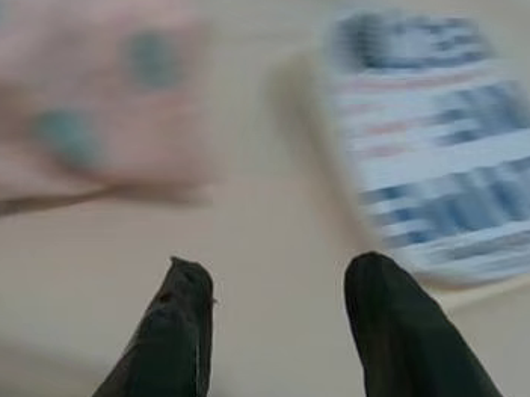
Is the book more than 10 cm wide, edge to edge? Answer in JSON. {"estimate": true}
